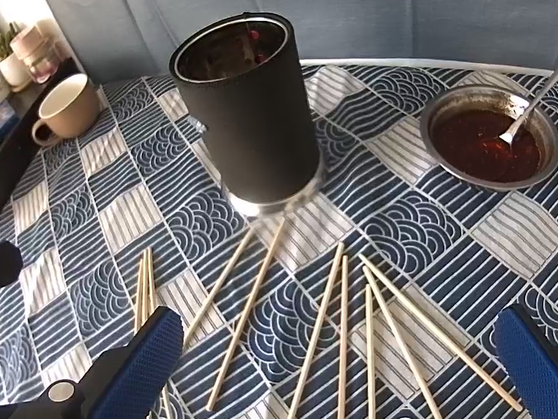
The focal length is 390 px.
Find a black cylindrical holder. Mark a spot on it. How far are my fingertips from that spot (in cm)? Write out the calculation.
Where the fingertips would meet: pixel (337, 307), depth ≈ 12.9 cm
Black cylindrical holder: pixel (238, 78), depth ≈ 26.1 cm
Ahead = object depth - fingertip depth = 26.1 - 12.9 = 13.2 cm
Right of the fingertips ≈ -6.9 cm
Down from the fingertips ≈ -12.3 cm
Distance = sqrt(ahead^2 + right^2 + down^2) = sqrt(13.2^2 + (-6.9)^2 + (-12.3)^2) = 19.3 cm
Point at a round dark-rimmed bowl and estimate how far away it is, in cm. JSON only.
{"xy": [487, 98], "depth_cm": 40.1}
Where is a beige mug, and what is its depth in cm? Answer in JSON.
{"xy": [70, 106], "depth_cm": 46.3}
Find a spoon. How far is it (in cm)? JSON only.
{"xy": [509, 134], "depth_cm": 37.6}
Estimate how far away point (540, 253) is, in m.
0.32
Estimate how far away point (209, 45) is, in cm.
32.0
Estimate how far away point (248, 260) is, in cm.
35.5
